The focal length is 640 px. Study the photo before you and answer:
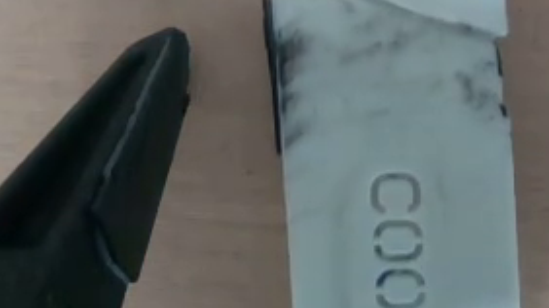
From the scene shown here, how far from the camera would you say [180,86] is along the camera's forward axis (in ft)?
0.43

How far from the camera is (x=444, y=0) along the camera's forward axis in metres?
0.12

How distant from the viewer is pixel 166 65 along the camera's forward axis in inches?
4.77

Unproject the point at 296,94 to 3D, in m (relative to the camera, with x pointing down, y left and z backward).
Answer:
(-0.012, -0.005, -0.127)

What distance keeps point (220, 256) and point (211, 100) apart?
38mm

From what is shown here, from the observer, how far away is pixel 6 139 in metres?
0.17

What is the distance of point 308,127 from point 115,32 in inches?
2.52

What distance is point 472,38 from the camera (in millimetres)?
121

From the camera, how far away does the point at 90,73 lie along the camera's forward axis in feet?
0.54

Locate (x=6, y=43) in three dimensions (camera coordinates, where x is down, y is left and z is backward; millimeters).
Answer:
(-28, 66, -169)

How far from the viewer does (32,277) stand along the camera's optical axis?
8.2cm

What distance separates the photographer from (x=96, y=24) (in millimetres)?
164

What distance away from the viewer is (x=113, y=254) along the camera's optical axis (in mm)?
98

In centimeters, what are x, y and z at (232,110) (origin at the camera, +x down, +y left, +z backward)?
(-1.1, 1.0, -16.0)
